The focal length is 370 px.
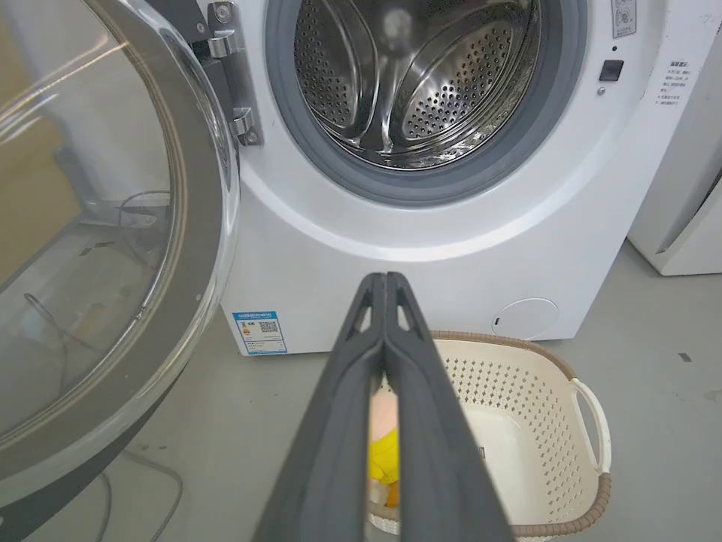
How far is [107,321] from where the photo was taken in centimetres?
31.0

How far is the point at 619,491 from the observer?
48.2 centimetres

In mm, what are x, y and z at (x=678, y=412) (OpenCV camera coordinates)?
(529, 238, 559)

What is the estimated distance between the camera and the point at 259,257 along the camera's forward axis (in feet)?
1.736

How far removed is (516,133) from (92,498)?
2.546ft

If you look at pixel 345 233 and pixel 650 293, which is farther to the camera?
pixel 650 293

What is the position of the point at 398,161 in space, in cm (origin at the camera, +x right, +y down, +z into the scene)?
(4.9, -14.9, 49.1)

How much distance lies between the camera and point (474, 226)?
20.07 inches

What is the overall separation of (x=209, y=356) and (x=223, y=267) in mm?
486

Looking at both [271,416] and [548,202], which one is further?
[271,416]

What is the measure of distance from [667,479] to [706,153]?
1.962ft

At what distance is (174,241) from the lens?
33.2 cm

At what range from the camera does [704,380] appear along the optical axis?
594 millimetres

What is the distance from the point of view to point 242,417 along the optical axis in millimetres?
624

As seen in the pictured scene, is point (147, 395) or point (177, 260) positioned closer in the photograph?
point (147, 395)

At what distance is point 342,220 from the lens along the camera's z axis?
20.01 inches

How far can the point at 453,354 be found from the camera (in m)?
0.539

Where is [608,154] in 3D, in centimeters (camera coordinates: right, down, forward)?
(30.4, -14.4, 42.0)

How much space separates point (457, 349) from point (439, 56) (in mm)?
546

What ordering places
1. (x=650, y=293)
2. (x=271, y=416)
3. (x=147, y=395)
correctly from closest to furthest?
(x=147, y=395) → (x=271, y=416) → (x=650, y=293)

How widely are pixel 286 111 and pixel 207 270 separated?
214 mm

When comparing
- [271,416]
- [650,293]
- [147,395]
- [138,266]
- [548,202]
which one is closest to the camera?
[147,395]

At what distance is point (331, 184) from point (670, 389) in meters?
0.673
